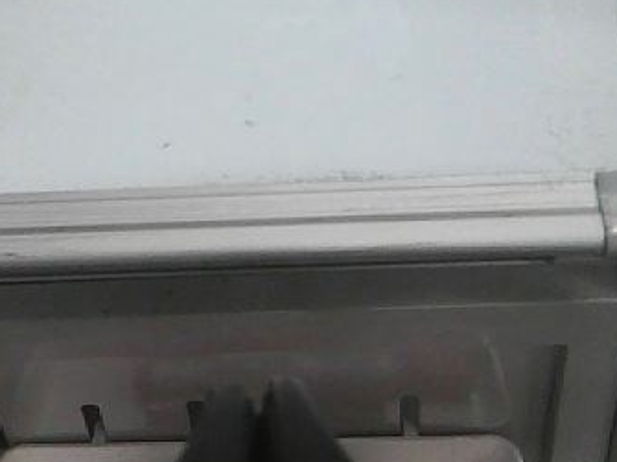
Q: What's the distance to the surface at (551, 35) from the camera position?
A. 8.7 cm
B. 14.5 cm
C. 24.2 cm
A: C
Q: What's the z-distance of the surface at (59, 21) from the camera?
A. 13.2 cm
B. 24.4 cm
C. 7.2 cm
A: B
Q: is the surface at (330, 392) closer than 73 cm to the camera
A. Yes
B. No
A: A
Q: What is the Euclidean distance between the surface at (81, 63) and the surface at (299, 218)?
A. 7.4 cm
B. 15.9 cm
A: A
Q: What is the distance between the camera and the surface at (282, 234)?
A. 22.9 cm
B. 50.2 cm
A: A
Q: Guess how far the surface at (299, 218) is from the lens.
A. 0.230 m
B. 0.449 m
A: A
